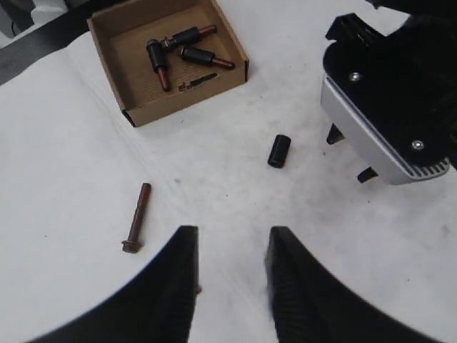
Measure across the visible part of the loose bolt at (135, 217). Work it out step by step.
Real size: about 7.2 cm
Opposite edges: (129, 252), (142, 185)
Size in the image = sqrt((142 - 129)^2 + (252 - 185)^2) = 68 px
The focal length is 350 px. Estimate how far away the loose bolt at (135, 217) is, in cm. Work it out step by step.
Distance from the camera = focal length * real size / size in the image = 350 * 7.2 / 68 = 37.1 cm
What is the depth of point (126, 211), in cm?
38.3
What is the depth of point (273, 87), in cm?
43.2
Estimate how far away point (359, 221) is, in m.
0.36
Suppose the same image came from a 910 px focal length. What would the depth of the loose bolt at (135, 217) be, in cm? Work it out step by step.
Distance from the camera = focal length * real size / size in the image = 910 * 7.2 / 68 = 96.4 cm
